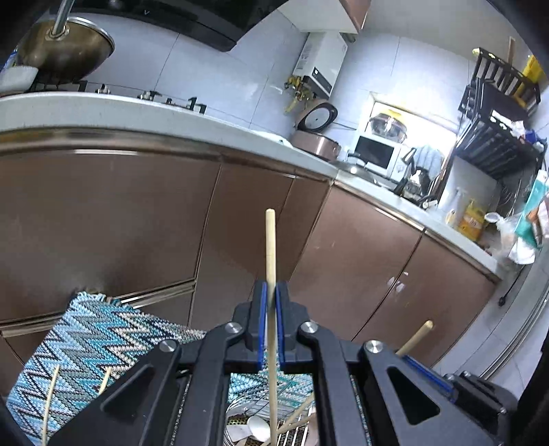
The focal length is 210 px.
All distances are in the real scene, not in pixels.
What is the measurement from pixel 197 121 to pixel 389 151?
1.23 m

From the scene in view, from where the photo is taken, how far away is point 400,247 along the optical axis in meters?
0.72

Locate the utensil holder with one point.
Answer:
[240,408]

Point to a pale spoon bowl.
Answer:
(259, 428)

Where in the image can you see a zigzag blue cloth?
(92, 339)

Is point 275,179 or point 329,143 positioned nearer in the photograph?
point 275,179

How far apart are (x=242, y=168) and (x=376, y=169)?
1.07m

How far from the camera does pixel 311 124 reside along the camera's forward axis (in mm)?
1272

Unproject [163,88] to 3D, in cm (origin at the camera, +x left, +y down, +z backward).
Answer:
(44.0, -57.7, -62.1)

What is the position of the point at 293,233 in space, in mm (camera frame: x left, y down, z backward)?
(-85, 9, -829)

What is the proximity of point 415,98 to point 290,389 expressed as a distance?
1688 millimetres

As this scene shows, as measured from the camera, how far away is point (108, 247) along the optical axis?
0.29 m

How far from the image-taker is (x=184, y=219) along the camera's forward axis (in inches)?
15.85

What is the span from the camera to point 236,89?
87.9 cm

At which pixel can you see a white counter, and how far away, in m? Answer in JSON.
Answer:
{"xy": [164, 120], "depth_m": 0.261}

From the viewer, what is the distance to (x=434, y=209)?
101.9cm

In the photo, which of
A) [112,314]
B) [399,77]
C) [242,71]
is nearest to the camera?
[112,314]

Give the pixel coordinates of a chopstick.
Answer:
[270,260]

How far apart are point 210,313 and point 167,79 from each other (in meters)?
0.92

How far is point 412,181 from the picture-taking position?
1018 mm

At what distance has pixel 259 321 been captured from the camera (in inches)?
3.08

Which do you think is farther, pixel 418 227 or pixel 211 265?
pixel 418 227
